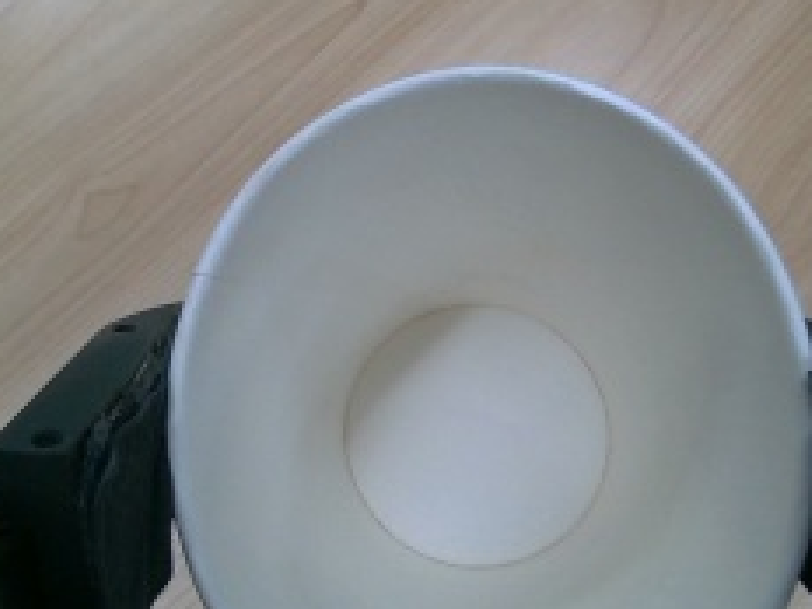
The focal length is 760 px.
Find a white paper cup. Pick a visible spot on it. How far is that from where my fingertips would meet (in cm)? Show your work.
Where the fingertips would meet: at (445, 393), depth ≈ 11.4 cm
White paper cup: at (491, 411), depth ≈ 12.3 cm
Ahead = object depth - fingertip depth = 12.3 - 11.4 = 0.9 cm
Right of the fingertips ≈ 0.8 cm
Down from the fingertips ≈ 0.4 cm
Total distance = √(ahead² + right² + down²) = √(0.9² + 0.8² + 0.4²) = 1.3 cm
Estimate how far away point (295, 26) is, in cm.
23.2
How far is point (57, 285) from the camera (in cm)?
20.5
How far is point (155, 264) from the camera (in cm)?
20.9
